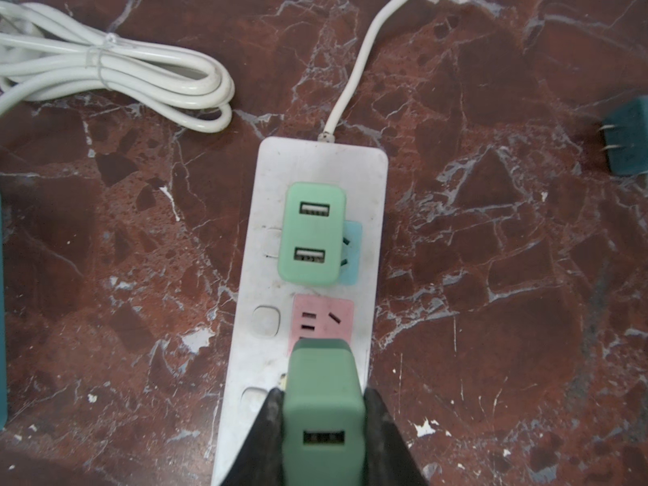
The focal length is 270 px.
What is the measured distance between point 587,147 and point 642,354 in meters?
0.13

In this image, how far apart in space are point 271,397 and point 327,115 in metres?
0.17

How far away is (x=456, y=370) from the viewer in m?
0.18

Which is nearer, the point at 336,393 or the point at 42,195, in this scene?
the point at 336,393

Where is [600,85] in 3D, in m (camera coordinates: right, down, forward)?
(0.197, -0.105, 0.200)

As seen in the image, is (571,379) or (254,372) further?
(571,379)

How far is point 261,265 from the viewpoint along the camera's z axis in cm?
15.8

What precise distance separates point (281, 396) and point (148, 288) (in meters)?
0.15

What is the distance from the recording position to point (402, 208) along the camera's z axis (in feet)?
0.63

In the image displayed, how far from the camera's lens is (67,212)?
0.19m

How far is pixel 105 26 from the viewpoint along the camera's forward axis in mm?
209

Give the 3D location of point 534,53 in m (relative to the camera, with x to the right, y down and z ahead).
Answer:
(0.154, -0.129, 0.203)

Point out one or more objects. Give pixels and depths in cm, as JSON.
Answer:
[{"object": "green plug", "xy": [322, 404], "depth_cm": 8.1}, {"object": "pink socket", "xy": [322, 322], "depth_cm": 15.3}]

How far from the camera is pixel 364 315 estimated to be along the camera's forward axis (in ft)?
0.50

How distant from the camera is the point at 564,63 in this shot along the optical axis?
202 mm

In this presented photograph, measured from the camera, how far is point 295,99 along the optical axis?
20.1cm

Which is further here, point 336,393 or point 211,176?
point 211,176

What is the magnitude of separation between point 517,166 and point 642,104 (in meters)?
0.07
